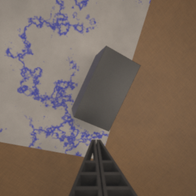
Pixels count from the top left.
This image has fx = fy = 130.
Q: How far apart, point to point, are the spot at pixel <155, 172> and the spot at pixel <184, 44>? Give it in mm.
A: 241
Q: How far apart, point to point, are the box at pixel <105, 88> and the spot at pixel <57, 111>? Give it in mm.
A: 87
Q: How far apart, point to point, are the spot at pixel <184, 64> and the spot at pixel <191, 128>? Give it in mm.
A: 123
Q: How far apart, point to point, are the spot at pixel <4, 47> and the spot at pixel <0, 183>? Give it in mm.
A: 206
Q: Give the depth of the box at pixel <105, 88> relative to the camera. Give it in mm.
A: 150
Q: What depth does the camera see the spot at pixel <0, 183> at? Give it in mm.
A: 179
